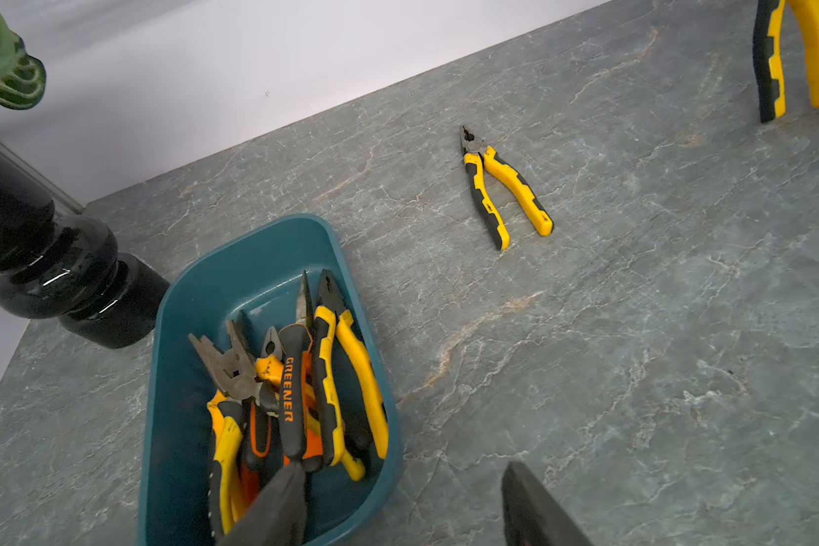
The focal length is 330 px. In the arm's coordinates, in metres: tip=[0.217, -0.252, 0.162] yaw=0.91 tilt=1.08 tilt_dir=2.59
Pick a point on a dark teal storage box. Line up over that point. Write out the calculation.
Dark teal storage box: pixel (244, 277)
Where the gripper would land: (444, 513)
Offset right in the image ≈ -0.181 m
Offset up in the image ≈ 0.190 m
Image right, in the arm's axes = (cos(yaw), sin(yaw)) = (cos(0.91), sin(0.91)) = (0.614, 0.790)
Image up, in the arm's axes = (-sin(yaw), cos(yaw)) = (-0.790, 0.614)
Move = offset right × image right + offset up × image up = -0.181 × (0.614, 0.790) + 0.190 × (-0.790, 0.614) = (-0.261, -0.026) m
Target = tip + move = (0.217, -0.252) + (-0.261, -0.026) = (-0.044, -0.278) m
Distance to move = √((-0.261)² + (-0.026)²) = 0.262 m
Lined up to begin with (within 0.02 m)? 0.262 ≥ 0.02, so no
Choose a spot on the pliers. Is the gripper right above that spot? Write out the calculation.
Pliers: pixel (482, 157)
Where the gripper would land: (444, 513)
Offset right in the image ≈ 0.070 m
Offset up in the image ≈ 0.306 m
Image right, in the arm's axes = (cos(yaw), sin(yaw)) = (cos(0.91), sin(0.91)) = (0.614, 0.790)
Image up, in the arm's axes = (-sin(yaw), cos(yaw)) = (-0.790, 0.614)
Move = offset right × image right + offset up × image up = 0.070 × (0.614, 0.790) + 0.306 × (-0.790, 0.614) = (-0.199, 0.243) m
Target = tip + move = (0.217, -0.252) + (-0.199, 0.243) = (0.018, -0.009) m
Distance to move = √((-0.199)² + 0.243²) = 0.314 m
Lined up (within 0.02 m)? 0.314 ≥ 0.02, so no
